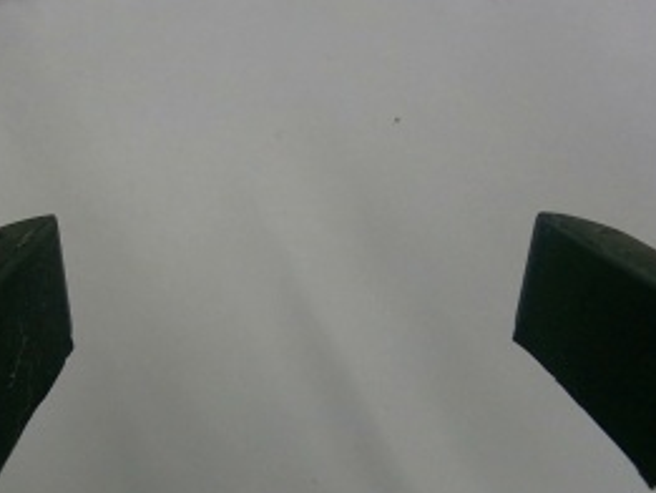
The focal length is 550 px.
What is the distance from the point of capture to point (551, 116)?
24.2 cm

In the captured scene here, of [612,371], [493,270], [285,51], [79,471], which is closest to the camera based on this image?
[612,371]

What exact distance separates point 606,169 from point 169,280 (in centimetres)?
18.2

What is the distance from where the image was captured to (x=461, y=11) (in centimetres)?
25.3

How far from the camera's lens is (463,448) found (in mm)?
206

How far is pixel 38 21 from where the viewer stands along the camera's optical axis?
242mm

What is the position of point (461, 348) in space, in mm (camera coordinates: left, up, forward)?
(-49, -39, 215)

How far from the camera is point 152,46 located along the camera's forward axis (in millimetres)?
241

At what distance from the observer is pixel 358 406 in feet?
0.681

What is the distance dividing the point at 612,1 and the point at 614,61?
0.030 metres

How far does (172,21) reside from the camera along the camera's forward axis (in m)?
0.245

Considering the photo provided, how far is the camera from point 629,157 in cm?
23.9

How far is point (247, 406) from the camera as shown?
0.205 metres

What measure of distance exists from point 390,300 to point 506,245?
2.01 inches

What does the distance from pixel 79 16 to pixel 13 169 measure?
80 millimetres

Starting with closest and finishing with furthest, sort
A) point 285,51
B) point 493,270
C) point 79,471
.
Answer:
point 79,471
point 493,270
point 285,51

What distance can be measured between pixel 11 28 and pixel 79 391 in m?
0.172

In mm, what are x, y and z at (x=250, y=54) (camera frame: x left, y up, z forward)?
(35, 86, 243)

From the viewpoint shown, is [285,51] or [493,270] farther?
[285,51]

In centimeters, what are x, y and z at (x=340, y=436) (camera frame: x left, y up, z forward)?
(-0.4, -7.1, 20.5)

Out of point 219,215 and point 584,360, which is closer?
point 584,360

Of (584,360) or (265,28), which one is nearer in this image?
(584,360)

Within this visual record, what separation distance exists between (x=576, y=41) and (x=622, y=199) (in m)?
0.073
